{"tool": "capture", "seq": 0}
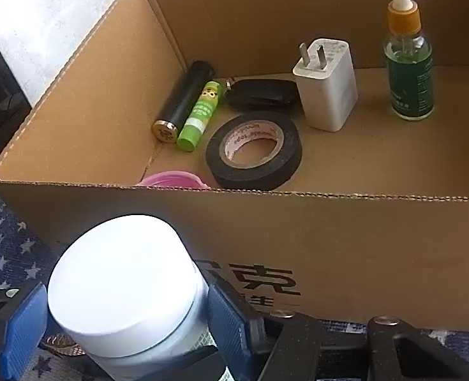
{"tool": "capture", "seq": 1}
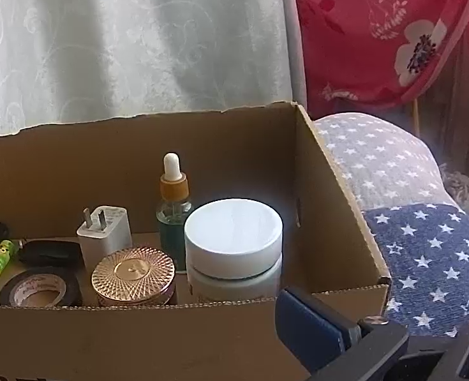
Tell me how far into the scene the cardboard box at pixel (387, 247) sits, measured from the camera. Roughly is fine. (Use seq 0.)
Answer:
About 17 centimetres.
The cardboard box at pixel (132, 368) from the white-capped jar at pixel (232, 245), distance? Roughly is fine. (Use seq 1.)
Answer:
About 8 centimetres.
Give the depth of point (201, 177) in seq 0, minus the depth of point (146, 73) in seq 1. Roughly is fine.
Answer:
-74 centimetres.
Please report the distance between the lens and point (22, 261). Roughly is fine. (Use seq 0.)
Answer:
About 34 centimetres.
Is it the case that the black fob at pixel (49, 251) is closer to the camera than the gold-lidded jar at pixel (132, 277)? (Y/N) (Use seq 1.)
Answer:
N.
